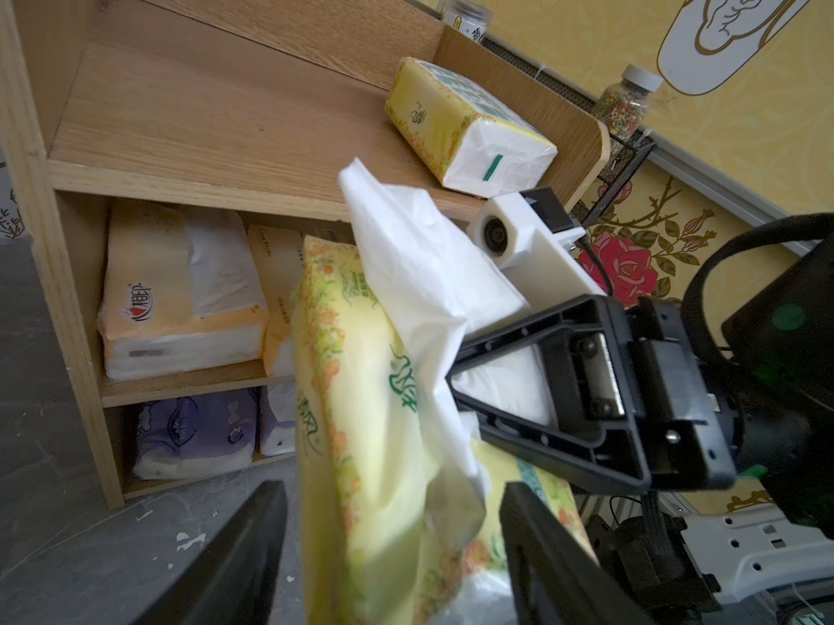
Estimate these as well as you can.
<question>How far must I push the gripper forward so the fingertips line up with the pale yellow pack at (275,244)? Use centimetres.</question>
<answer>~23 centimetres</answer>
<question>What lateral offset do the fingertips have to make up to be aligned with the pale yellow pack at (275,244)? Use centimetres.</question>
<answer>10 centimetres to the left</answer>
